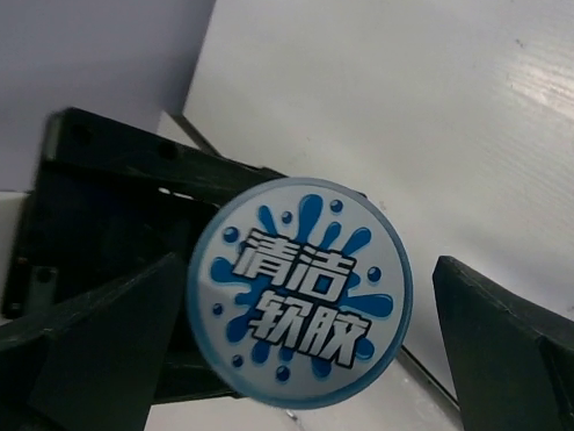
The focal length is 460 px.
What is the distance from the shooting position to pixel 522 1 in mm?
290

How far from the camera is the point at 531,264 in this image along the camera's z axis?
284 mm

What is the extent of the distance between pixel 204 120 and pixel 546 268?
0.473 meters

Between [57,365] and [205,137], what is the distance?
0.556 m

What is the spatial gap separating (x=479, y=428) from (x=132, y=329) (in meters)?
0.086

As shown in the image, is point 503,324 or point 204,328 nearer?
point 503,324

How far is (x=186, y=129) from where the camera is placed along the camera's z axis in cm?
65.6

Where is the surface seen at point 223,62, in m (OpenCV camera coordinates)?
(-0.081, -0.197, 0.589)

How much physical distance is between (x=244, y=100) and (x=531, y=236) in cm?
37.1

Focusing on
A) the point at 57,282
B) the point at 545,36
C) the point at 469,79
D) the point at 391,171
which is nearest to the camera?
the point at 57,282

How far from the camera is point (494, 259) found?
0.304m

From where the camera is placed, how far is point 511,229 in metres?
0.295

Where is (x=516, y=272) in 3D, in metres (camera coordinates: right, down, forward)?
(0.153, 0.038, 0.292)

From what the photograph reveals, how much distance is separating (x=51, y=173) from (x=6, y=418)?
0.112m

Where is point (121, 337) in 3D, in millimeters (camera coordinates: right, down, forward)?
(-38, 28, 109)

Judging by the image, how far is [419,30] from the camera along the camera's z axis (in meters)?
0.355

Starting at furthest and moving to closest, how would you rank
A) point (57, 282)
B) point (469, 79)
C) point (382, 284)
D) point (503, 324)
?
point (469, 79), point (57, 282), point (382, 284), point (503, 324)

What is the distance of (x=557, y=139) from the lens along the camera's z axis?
27.2cm

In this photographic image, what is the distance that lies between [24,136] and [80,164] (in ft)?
1.827

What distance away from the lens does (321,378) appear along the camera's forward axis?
0.121 m

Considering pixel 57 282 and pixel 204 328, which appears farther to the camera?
pixel 57 282

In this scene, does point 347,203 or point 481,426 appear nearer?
point 481,426

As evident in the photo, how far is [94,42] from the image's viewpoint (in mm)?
612
